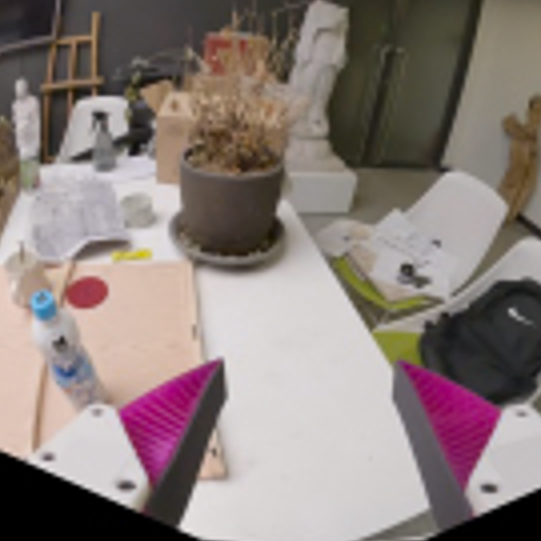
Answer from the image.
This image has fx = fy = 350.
What's the distance to the table located at (x=306, y=390) from the camera position?
A: 1.15 m B: 0.52 m
=> B
Please estimate how far the surface at (x=462, y=10) lies from the table located at (x=306, y=390).
A: 4.17 m B: 11.59 m C: 6.95 m
=> A
Assess if the surface at (x=454, y=26) is at a larger distance from the camera than the surface at (x=390, y=282).
A: Yes B: No
=> A
The surface at (x=338, y=146) vs the surface at (x=526, y=126): is the first one nearer the camera?
A: No B: Yes
=> A
What depth would a depth sensor at the camera report for the surface at (x=462, y=10)?
A: 1.61 m B: 2.58 m
=> B
How far away from the viewer does the surface at (x=378, y=82) sit?
A: 0.90 m B: 2.00 m C: 2.98 m D: 1.34 m
=> C
From where this photo was taken, how far away is the surface at (x=486, y=78)?
A: 2.93 m B: 4.59 m
=> A
